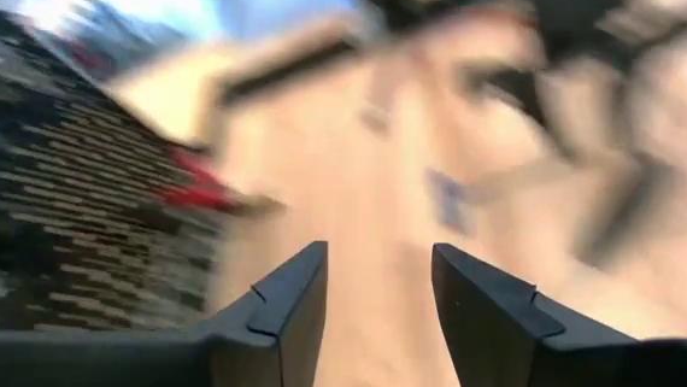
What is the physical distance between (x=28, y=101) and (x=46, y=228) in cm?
10.8

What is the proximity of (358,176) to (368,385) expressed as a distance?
0.863ft

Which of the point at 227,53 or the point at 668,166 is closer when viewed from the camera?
the point at 668,166

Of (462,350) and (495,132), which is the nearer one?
(462,350)

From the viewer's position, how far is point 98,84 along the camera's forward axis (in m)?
0.39

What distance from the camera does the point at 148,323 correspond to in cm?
37.4

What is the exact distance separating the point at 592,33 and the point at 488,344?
325 mm

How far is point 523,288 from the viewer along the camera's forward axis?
7.5 cm

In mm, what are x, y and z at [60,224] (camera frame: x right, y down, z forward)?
(-238, 26, 326)

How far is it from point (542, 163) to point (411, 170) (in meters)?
0.15

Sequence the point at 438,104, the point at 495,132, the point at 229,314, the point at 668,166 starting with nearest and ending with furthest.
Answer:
the point at 229,314
the point at 668,166
the point at 495,132
the point at 438,104

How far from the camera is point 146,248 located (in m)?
0.39

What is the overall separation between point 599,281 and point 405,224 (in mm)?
200

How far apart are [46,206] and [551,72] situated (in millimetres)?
433

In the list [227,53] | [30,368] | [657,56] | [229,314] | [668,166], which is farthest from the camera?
[227,53]

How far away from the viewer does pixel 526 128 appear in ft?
1.51

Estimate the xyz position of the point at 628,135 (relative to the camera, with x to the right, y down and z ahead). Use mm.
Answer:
(297, -60, 400)

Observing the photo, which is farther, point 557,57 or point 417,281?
point 417,281

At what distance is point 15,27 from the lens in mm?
329

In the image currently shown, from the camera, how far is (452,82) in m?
0.56

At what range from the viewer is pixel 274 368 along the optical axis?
56mm

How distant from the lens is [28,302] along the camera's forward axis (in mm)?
293

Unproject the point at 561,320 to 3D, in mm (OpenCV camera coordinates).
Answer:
(35, 21, 63)
